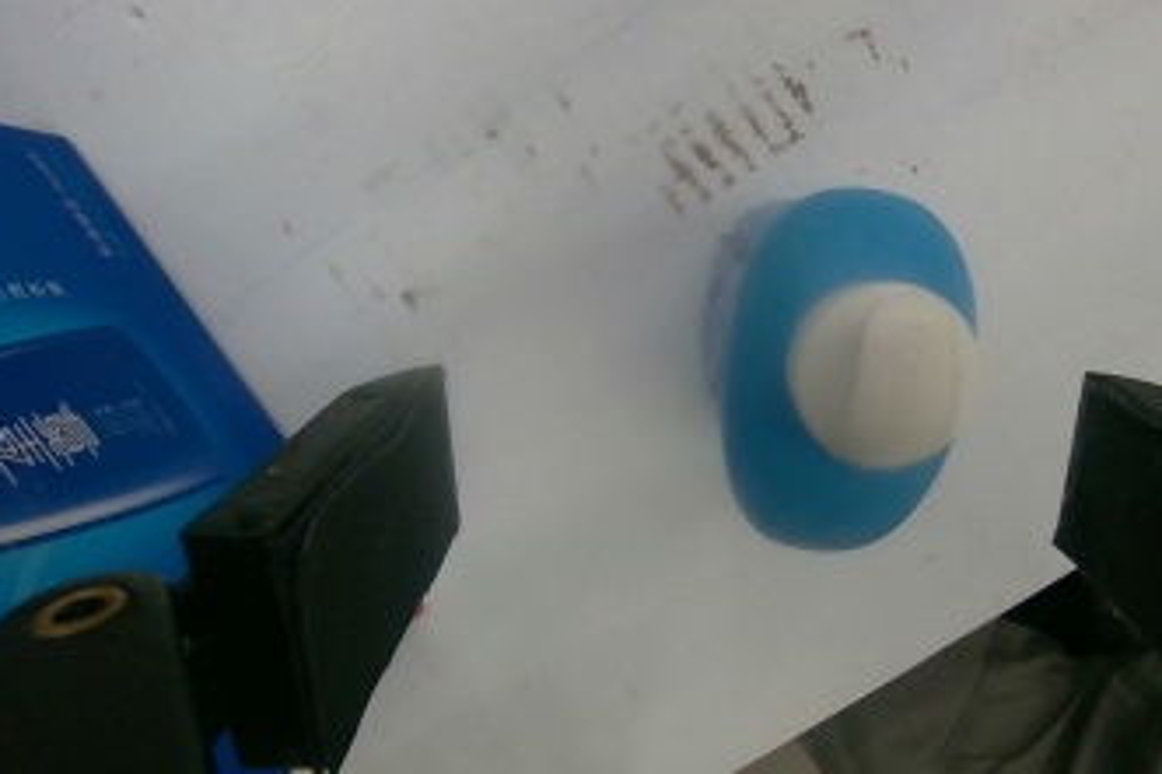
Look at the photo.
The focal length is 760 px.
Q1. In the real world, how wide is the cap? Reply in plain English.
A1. It's about 3.0 centimeters across.

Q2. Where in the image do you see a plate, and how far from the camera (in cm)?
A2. The camera can't see the plate from here.

